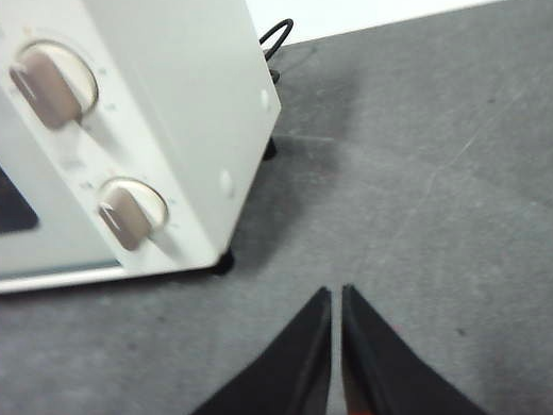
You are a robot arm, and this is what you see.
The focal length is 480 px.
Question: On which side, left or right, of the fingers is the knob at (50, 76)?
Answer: left

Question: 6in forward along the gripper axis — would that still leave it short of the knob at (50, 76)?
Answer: no

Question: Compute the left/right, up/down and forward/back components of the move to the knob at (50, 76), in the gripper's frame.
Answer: left by 4.9in / up by 1.6in / forward by 4.4in

